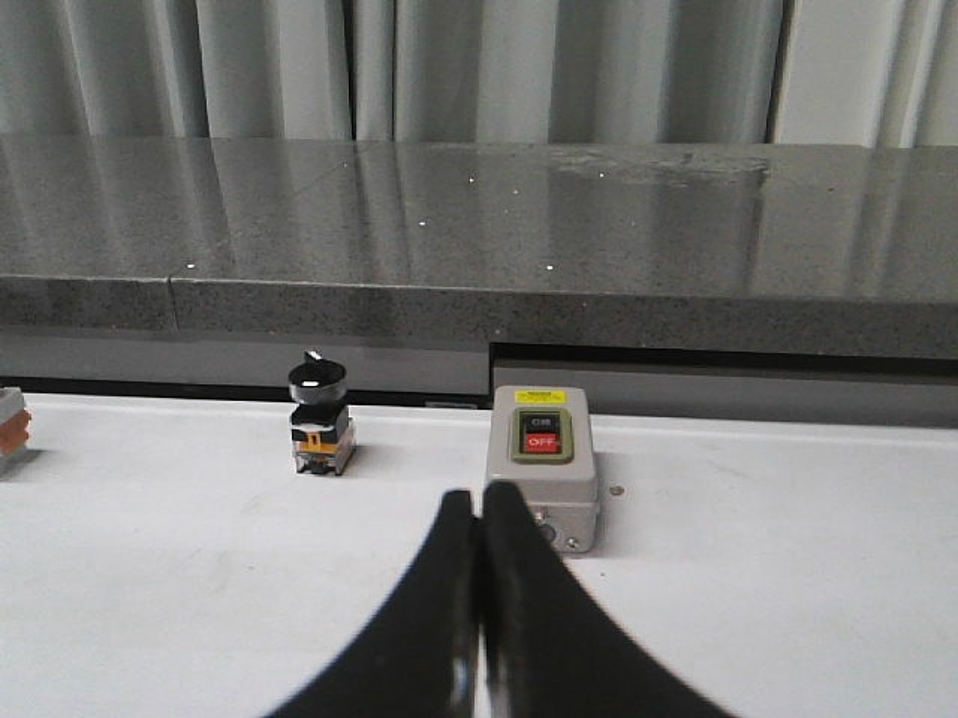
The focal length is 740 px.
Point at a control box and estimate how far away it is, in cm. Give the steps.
Position in the image: (541, 440)
Endpoints: (487, 469), (595, 469)
Size in the image = 595 − 487 = 108 px
Physical size ≈ 5.5 cm
Depth = focal length × physical size / size in the image = 740 × 5.5 / 108 = 37.7 cm
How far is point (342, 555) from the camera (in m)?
0.394
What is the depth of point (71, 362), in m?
0.560
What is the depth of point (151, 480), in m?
0.457
